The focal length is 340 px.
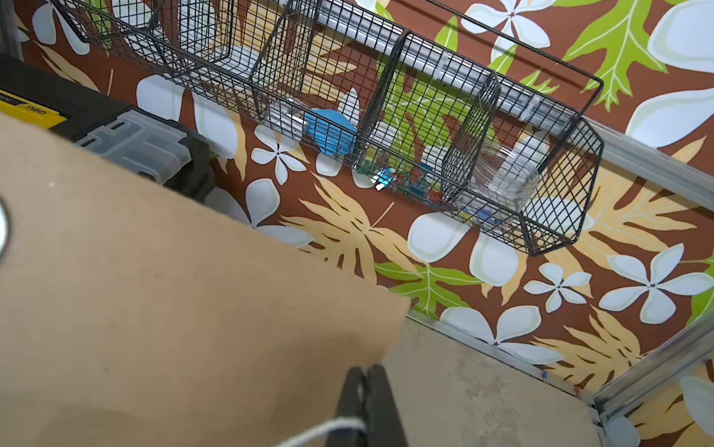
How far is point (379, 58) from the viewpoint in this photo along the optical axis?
433 millimetres

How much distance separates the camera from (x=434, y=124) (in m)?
0.466

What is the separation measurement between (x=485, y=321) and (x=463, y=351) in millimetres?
73

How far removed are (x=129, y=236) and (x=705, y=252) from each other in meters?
0.673

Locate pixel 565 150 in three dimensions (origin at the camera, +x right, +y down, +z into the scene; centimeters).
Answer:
(26.6, -8.8, 42.5)

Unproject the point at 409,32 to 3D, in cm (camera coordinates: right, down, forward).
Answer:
(6.1, -20.5, 37.6)

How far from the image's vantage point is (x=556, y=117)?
392 mm

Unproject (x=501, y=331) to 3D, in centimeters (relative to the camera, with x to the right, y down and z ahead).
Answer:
(26.9, 18.4, 64.9)

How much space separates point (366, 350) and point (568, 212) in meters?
0.487

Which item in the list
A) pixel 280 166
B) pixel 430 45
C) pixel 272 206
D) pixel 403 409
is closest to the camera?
pixel 430 45

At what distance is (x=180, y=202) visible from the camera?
86 mm

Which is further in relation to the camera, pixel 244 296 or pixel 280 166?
pixel 280 166

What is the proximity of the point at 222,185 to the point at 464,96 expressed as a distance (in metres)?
0.438

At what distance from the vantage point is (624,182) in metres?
0.448

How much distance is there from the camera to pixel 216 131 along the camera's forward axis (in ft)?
1.850

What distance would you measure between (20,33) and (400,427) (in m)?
0.810

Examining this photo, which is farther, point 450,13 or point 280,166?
point 280,166

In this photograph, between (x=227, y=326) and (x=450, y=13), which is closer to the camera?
(x=227, y=326)

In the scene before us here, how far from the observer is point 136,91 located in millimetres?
558

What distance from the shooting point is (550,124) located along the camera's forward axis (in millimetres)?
398

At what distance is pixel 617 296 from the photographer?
54.9cm

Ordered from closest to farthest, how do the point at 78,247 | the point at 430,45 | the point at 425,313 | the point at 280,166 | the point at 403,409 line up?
the point at 78,247, the point at 430,45, the point at 403,409, the point at 280,166, the point at 425,313

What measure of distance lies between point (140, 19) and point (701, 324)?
950 mm
